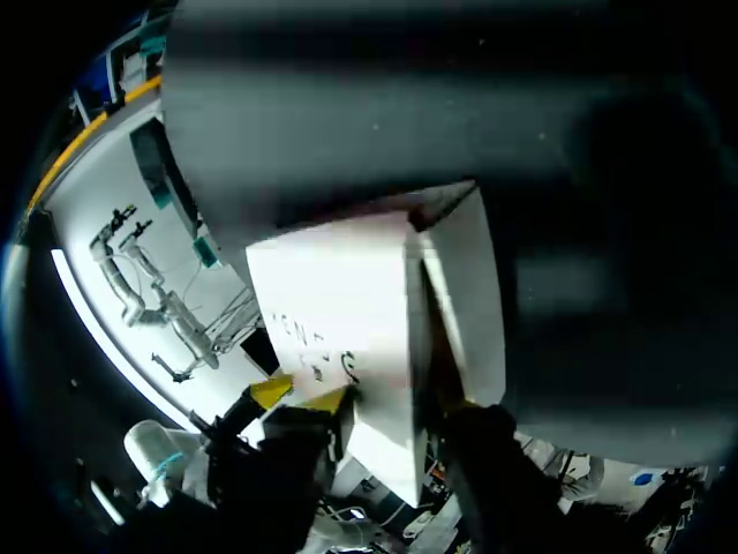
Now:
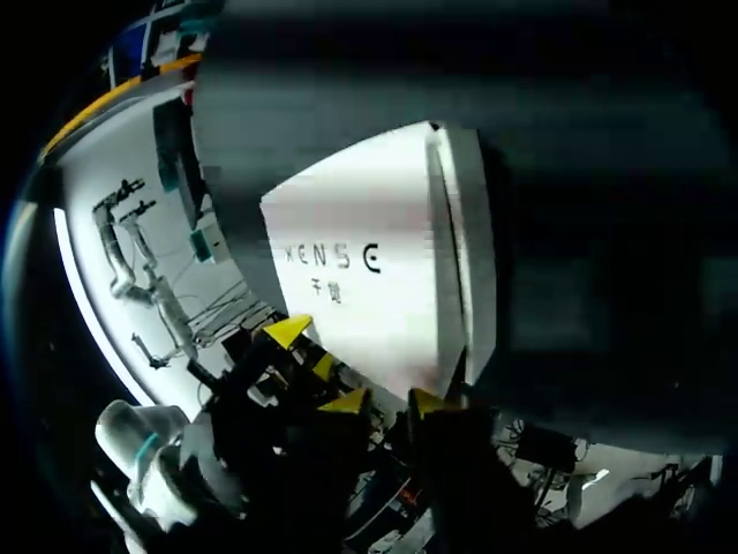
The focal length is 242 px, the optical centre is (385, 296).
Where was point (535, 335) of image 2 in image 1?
[541, 388]
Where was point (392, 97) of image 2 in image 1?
[363, 137]
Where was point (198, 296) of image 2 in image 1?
[211, 301]
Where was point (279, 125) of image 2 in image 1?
[246, 161]
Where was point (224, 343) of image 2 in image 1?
[242, 345]
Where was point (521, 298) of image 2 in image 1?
[528, 362]
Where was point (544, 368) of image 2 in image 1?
[550, 410]
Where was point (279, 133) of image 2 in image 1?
[248, 170]
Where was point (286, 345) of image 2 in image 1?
moved
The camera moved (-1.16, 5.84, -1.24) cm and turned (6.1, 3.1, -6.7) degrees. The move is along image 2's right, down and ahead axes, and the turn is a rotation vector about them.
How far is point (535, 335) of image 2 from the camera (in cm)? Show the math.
Match in image 1: (541, 388)
Lens distortion: too large to triangulate
Estimated depth ≈ 13.3 cm
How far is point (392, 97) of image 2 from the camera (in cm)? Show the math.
Match in image 1: (363, 137)
Lens distortion: too large to triangulate
Estimated depth ≈ 10.9 cm
